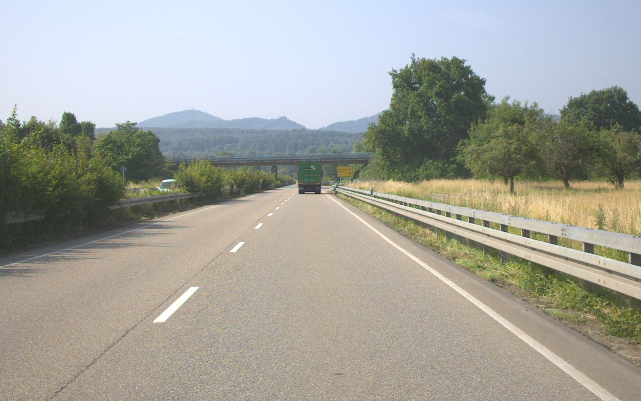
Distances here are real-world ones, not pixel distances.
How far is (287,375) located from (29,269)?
10.9 metres

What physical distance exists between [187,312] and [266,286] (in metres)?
3.27

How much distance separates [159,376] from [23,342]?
2335mm

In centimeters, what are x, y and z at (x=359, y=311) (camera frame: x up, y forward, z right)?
(-132, 1327, 48)

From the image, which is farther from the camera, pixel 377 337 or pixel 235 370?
pixel 377 337

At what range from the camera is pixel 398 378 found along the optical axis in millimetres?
8905

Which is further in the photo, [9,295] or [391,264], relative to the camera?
[391,264]

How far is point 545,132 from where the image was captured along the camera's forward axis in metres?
78.7

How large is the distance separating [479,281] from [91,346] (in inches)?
327

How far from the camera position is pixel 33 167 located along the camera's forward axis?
2825 cm

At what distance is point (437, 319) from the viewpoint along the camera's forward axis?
12484 mm

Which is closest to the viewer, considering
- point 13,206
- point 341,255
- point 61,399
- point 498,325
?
point 61,399

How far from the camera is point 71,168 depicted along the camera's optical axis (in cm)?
3173

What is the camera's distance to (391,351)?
10.2 meters

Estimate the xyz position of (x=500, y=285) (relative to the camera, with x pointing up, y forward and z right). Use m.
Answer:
(-1.29, 16.56, 2.64)

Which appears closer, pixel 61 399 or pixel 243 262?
pixel 61 399

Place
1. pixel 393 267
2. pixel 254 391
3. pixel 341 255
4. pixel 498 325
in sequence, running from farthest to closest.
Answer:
1. pixel 341 255
2. pixel 393 267
3. pixel 498 325
4. pixel 254 391

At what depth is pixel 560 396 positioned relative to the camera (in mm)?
8149

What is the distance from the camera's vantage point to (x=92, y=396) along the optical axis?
8014 millimetres

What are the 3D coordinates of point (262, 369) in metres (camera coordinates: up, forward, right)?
(-1.37, 9.14, -0.44)

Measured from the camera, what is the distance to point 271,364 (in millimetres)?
9454

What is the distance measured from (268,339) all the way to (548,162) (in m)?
70.0

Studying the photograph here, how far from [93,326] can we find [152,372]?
2.92 m
